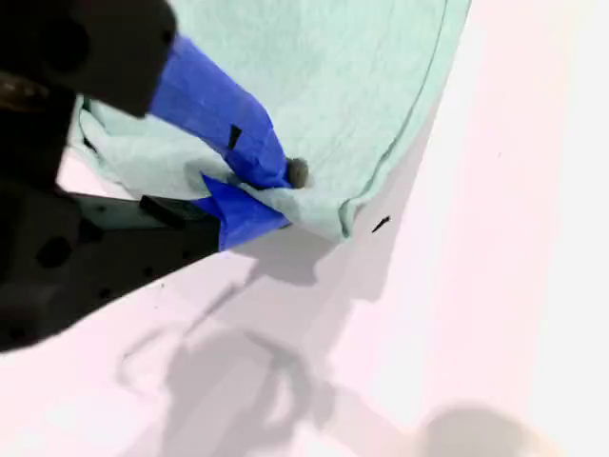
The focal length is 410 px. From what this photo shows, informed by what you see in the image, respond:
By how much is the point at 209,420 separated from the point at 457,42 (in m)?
0.161

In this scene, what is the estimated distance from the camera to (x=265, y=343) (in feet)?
0.458

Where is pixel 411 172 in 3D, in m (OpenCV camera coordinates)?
(0.027, -0.017, 0.131)

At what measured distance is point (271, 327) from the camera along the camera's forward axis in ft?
0.458

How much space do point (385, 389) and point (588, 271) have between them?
6.7 centimetres

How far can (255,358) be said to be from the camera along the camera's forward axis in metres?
0.141

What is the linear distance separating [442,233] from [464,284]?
17 millimetres

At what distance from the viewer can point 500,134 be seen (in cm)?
12.4

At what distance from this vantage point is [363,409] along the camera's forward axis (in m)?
0.125

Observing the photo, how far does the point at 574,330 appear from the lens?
0.108 m

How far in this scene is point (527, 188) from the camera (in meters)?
0.118

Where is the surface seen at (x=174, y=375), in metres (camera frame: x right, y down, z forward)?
(-0.055, 0.062, 0.151)

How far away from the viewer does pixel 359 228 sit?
0.443 feet

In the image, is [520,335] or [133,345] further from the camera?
[133,345]

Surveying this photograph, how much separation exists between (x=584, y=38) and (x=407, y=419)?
0.433 ft

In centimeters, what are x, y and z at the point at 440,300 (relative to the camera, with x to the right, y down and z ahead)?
(3.4, 2.6, 12.1)

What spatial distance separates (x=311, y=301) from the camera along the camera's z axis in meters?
0.136

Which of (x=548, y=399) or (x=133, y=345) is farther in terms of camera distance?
(x=133, y=345)

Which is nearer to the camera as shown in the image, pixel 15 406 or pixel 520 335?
pixel 520 335

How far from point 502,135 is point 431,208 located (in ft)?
0.103

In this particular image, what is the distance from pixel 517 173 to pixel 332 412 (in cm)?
9.7
